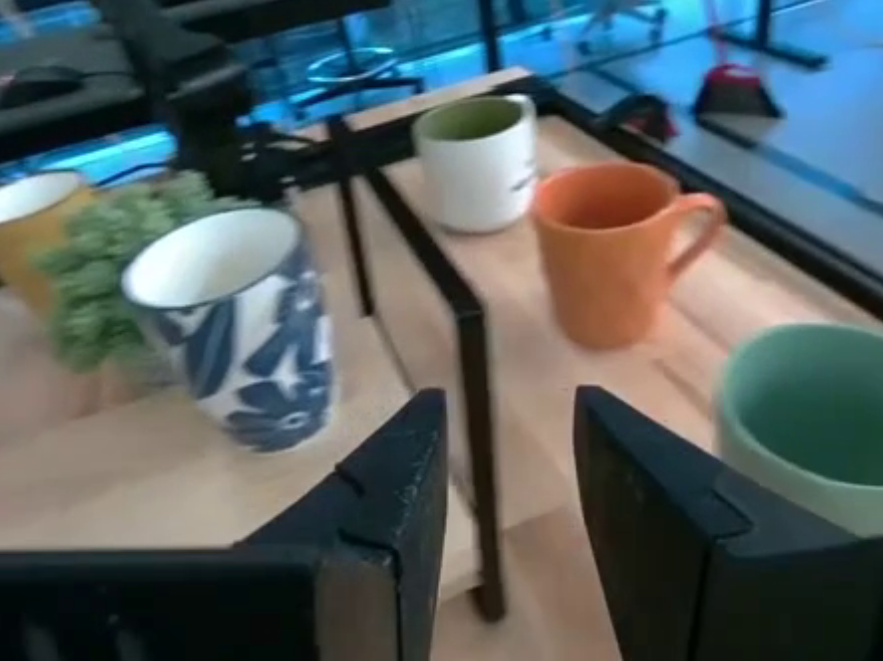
<question>Viewed from the camera, which direction does the blue-and-white flowered mug seen at (208, 309) move if it trades places with the orange mug seen at (610, 210): left or right? Return JSON.</question>
<answer>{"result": "right"}</answer>
<question>Suppose the blue-and-white flowered mug seen at (208, 309) and the orange mug seen at (610, 210) were shifted, keeping their distances from the camera, so it looked straight through both. Which would be at the back, the blue-and-white flowered mug seen at (208, 309) or the orange mug seen at (610, 210)? Return JSON.</question>
<answer>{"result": "the orange mug"}</answer>
<question>After swapping the white mug seen at (477, 162) with the blue-and-white flowered mug seen at (208, 309), is the white mug seen at (477, 162) on the right or left side of the blue-and-white flowered mug seen at (208, 309), as seen by the camera? Return JSON.</question>
<answer>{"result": "left"}</answer>
<question>If the orange mug seen at (610, 210) were pushed directly away from the centre of the photo, which way would it move in the image, right or left? Return JSON.</question>
<answer>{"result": "right"}</answer>
<question>Assuming identical actual sizes, which would cover more pixels: the blue-and-white flowered mug seen at (208, 309) or the white mug seen at (477, 162)? Return JSON.</question>
<answer>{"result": "the blue-and-white flowered mug"}</answer>
